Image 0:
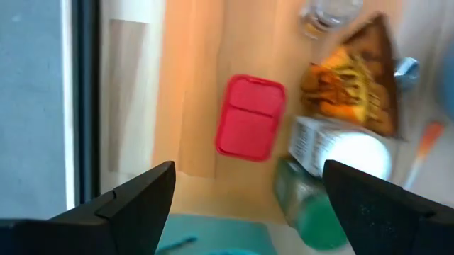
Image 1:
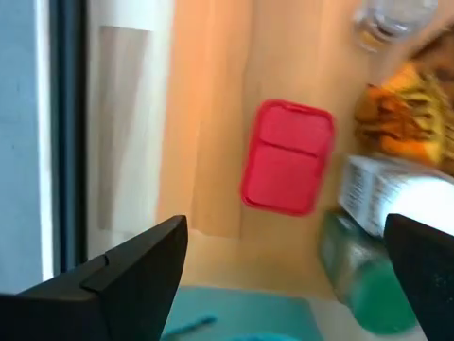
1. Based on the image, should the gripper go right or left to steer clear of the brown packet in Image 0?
Left.
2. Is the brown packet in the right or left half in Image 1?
Right.
